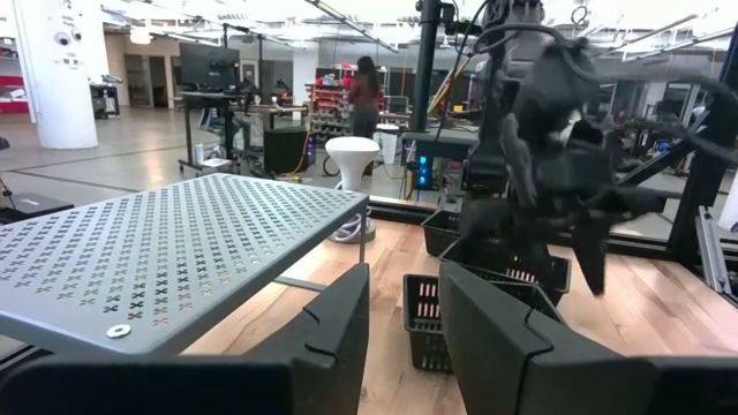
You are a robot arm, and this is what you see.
Tell me whether the point at (x=37, y=102) is closer to the camera than the point at (x=191, y=232).
no
ok so the point at (x=450, y=198) and the point at (x=418, y=137), which one is further away from the camera in this shot
The point at (x=418, y=137) sits farther back.
Compared with the point at (x=326, y=202), is the point at (x=491, y=128) closer to the camera?
no
Find the depth of the point at (x=59, y=88). (Unit: centimeters)
Its depth is about 389.0 centimetres.
Distance from the point at (x=191, y=232) to the point at (x=37, y=102), in centimeters?
496.8 centimetres
Not the pixel distance, the real one: how far is the point at (x=59, y=88) from the point at (x=450, y=198), in centimeters?
Approximately 481.2 centimetres.
